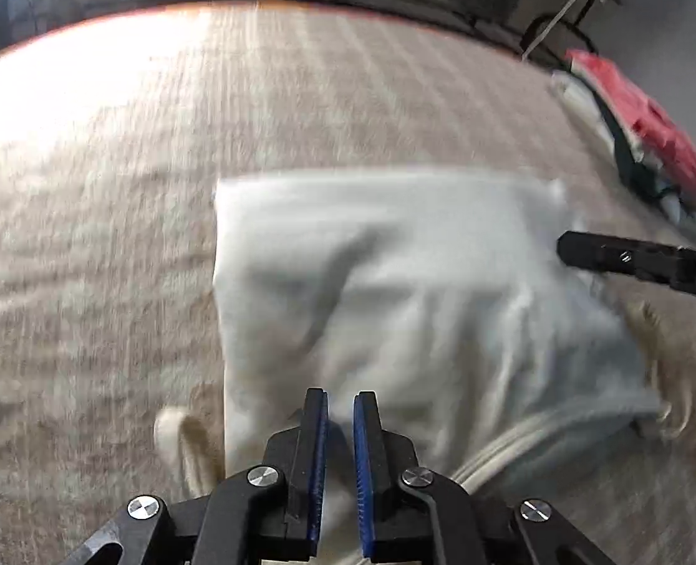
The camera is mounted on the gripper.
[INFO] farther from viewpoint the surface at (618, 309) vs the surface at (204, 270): the surface at (618, 309)
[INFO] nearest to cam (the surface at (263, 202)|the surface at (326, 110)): the surface at (263, 202)
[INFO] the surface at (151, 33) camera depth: 282mm
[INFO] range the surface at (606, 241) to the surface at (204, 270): 194mm
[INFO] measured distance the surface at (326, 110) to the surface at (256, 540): 251mm
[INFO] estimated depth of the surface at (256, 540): 63mm
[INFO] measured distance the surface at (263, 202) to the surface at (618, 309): 217mm
